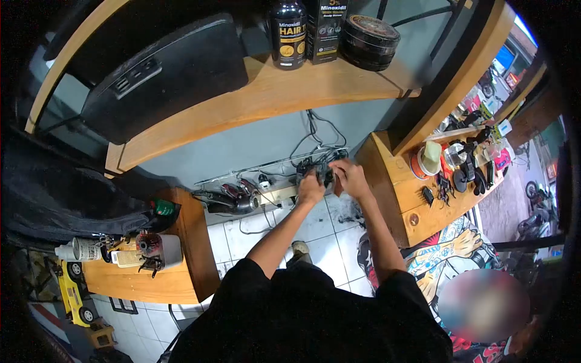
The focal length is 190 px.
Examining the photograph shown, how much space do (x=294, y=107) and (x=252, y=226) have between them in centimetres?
124.5

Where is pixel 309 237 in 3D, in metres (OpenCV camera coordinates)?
(0.159, 0.360, 1.273)

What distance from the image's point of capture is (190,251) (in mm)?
450

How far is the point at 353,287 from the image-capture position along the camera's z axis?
1.164 meters

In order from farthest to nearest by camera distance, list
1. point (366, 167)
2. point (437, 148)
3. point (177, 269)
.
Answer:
1. point (366, 167)
2. point (177, 269)
3. point (437, 148)

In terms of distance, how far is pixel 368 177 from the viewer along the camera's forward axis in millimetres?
586

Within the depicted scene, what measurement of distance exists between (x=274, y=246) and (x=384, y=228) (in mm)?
247

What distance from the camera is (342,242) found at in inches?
49.53

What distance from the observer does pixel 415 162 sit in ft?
1.433

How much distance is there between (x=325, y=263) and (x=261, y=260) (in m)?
1.031

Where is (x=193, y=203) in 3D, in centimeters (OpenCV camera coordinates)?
(-30.0, 5.6, 54.0)

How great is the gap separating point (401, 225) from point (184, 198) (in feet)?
2.076

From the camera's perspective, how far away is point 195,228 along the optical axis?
1.671ft

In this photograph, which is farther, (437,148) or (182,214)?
(182,214)

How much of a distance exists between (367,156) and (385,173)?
0.102m

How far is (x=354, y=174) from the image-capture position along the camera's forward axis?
0.425 metres

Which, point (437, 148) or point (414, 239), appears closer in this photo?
point (437, 148)

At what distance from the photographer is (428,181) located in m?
0.442

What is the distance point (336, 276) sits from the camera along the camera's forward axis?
1.187 m

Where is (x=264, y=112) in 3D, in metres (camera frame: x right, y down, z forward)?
(-0.020, -0.066, 0.155)

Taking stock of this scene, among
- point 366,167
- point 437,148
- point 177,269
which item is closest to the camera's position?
point 437,148

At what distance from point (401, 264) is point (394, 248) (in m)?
0.042
